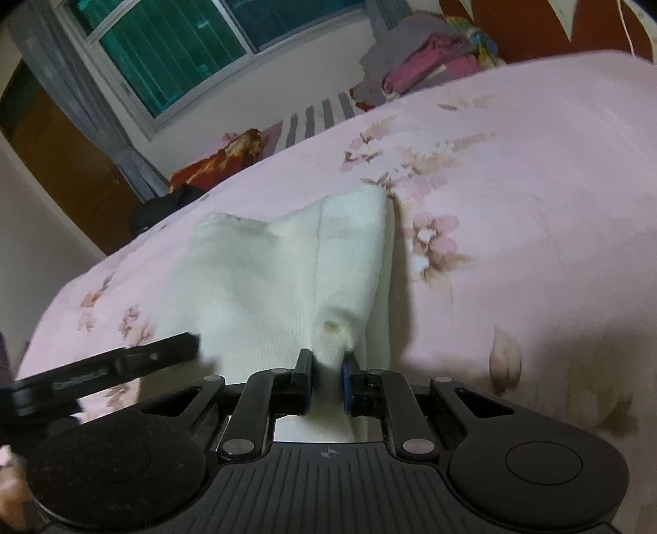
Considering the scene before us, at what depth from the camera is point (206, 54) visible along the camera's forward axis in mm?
1381

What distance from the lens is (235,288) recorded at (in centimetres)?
20.0

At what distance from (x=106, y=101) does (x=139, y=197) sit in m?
0.773

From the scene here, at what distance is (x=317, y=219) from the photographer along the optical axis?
213mm

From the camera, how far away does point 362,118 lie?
0.406m

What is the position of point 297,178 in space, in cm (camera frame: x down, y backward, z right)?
(-13.6, -37.7, -3.6)

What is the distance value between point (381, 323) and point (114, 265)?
61.4cm

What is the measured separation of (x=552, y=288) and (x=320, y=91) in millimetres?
1848

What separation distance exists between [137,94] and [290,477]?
2327mm

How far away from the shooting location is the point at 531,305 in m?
0.150

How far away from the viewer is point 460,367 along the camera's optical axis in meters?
0.153

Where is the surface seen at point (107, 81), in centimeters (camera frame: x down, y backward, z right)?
(-136.3, -130.3, -147.4)

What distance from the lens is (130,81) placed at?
4.574 ft

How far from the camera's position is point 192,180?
1268mm

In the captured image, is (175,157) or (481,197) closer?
(481,197)

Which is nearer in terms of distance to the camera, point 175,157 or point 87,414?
point 87,414

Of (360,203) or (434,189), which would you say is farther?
(434,189)
